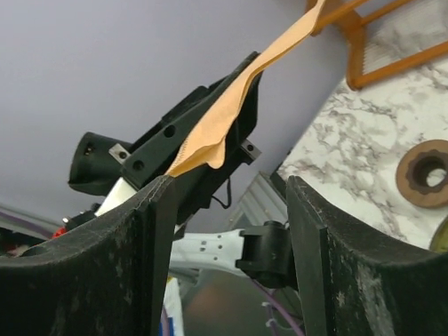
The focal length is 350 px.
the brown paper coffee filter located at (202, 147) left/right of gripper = left
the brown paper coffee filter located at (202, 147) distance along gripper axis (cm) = 3
